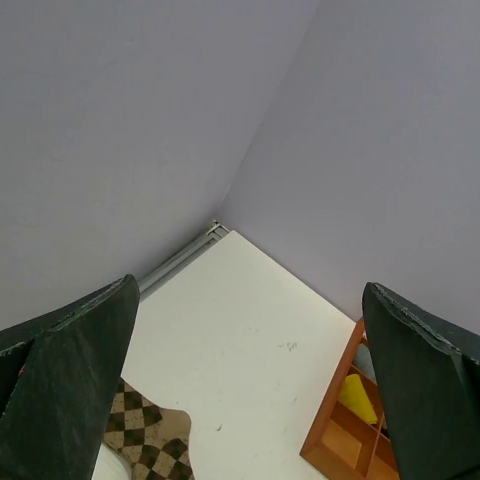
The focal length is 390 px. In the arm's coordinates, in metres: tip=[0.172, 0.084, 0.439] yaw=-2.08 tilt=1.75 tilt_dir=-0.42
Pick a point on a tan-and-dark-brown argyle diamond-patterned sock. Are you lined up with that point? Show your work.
Tan-and-dark-brown argyle diamond-patterned sock: at (148, 434)
Spot straight below the gripper: below the image
Gap right in the image ≈ 0.048 m
Gap up in the image ≈ 0.124 m
Image right, in the arm's axes = (cos(yaw), sin(yaw)) = (cos(-2.08), sin(-2.08)) = (-0.487, -0.873)
Image up, in the arm's axes = (-sin(yaw), cos(yaw)) = (0.873, -0.487)
Move = gap right × image right + gap up × image up = 0.048 × (-0.487, -0.873) + 0.124 × (0.873, -0.487) = (0.085, -0.102) m
Target = tip + move = (0.172, 0.084) + (0.085, -0.102) = (0.257, -0.018) m
Length of the move = √(0.085² + (-0.102)²) = 0.133 m
Lined up (within 0.02 m)? 0.133 ≥ 0.02, so no
